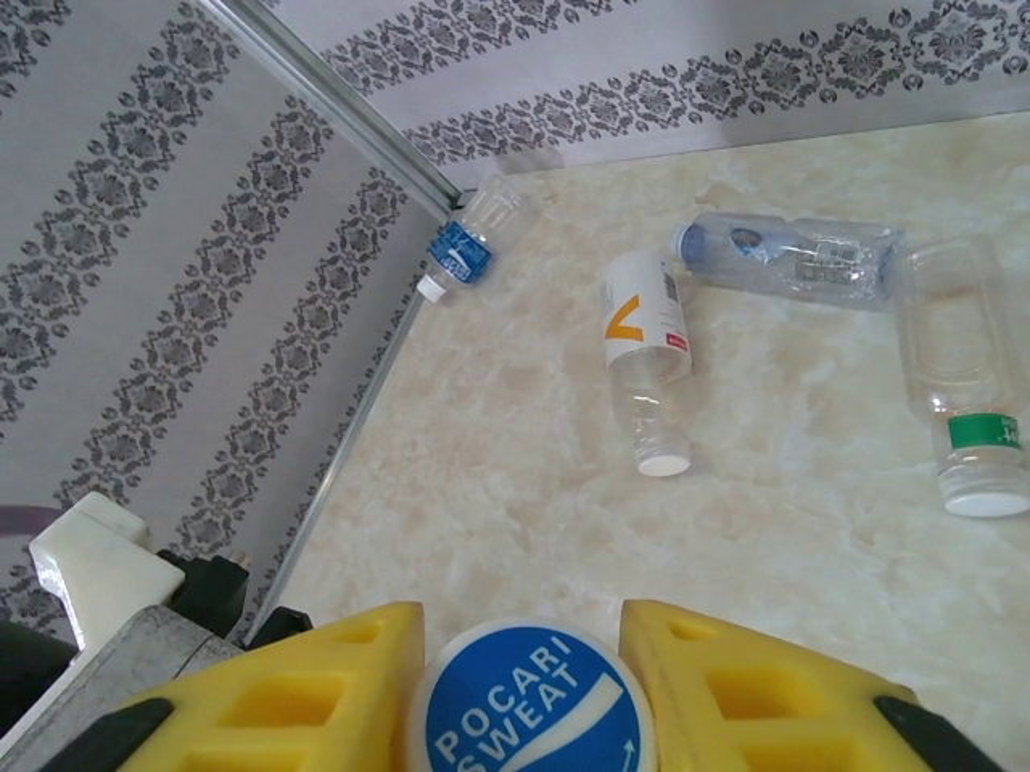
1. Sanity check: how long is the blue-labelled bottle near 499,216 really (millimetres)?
167
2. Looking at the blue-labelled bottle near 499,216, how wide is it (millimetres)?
65
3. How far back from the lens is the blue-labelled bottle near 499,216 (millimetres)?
778
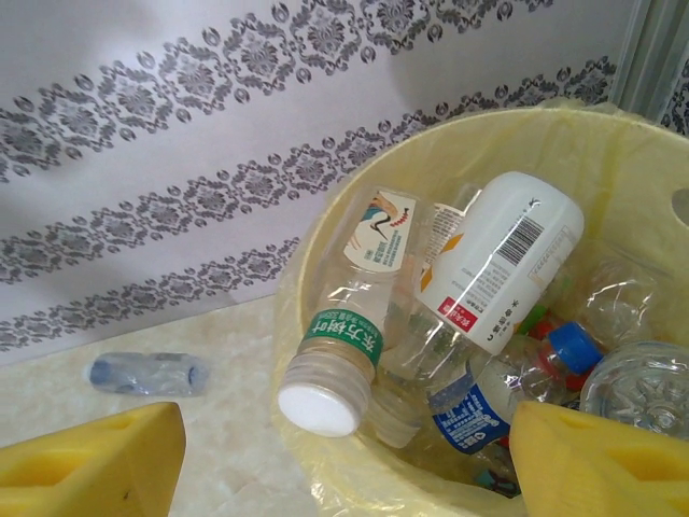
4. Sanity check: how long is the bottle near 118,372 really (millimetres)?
173
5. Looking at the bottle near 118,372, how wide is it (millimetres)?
57
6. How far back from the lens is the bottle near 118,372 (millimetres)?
588
